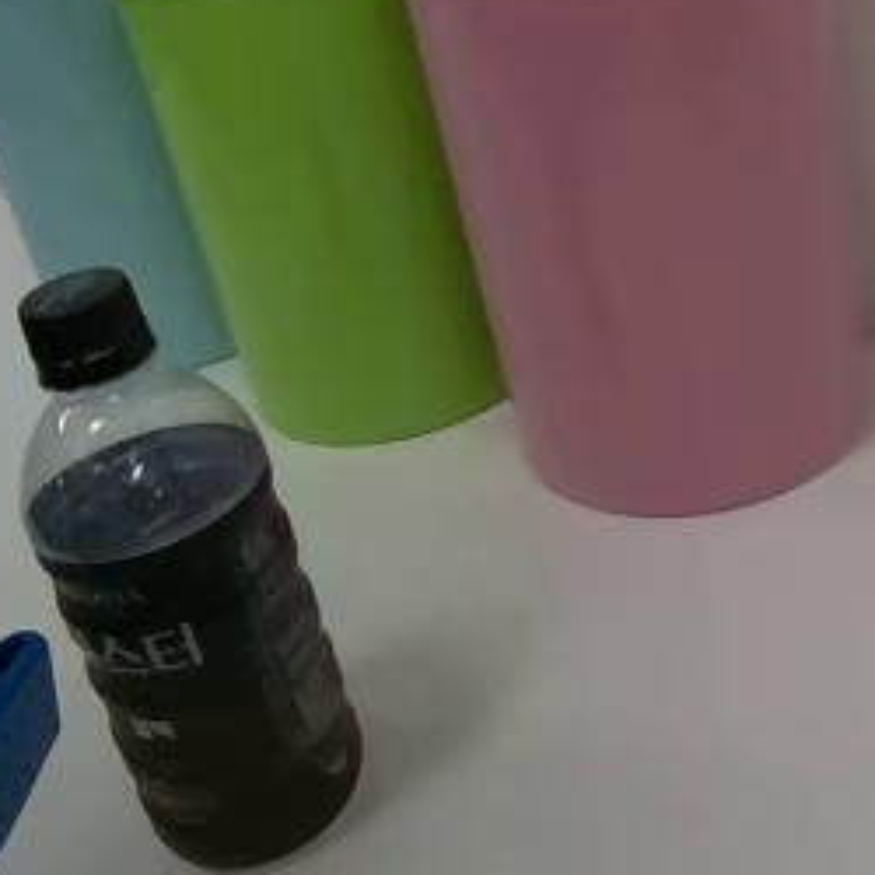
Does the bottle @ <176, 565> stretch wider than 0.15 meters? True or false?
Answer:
False
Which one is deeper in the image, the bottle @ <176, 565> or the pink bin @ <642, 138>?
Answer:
The pink bin
